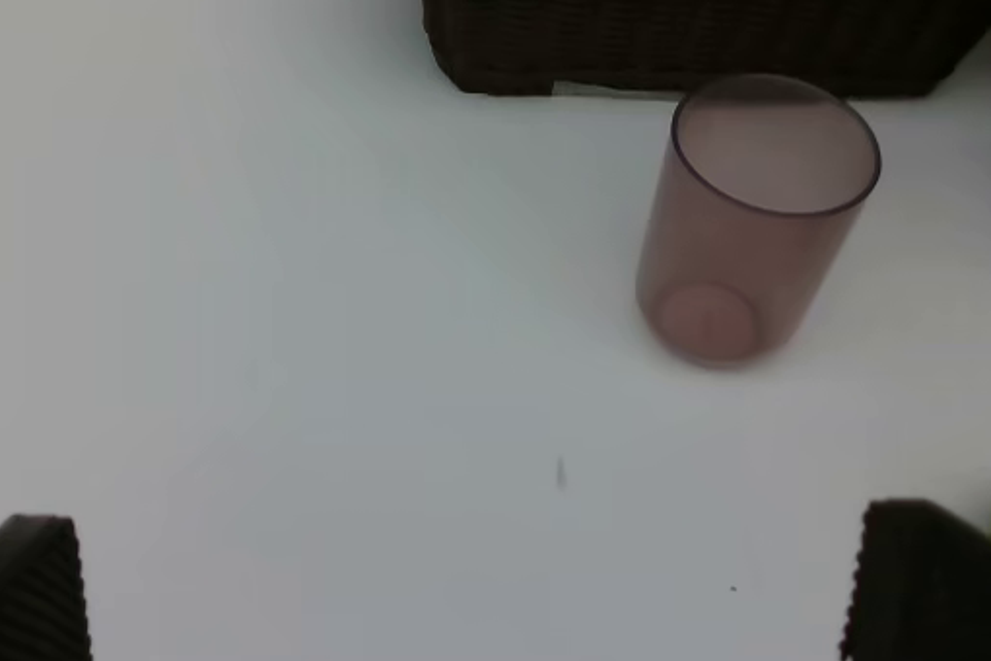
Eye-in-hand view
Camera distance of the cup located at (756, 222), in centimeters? 37.7 centimeters
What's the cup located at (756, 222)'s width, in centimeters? 6.4 centimeters
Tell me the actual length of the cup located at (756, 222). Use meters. 0.105 meters
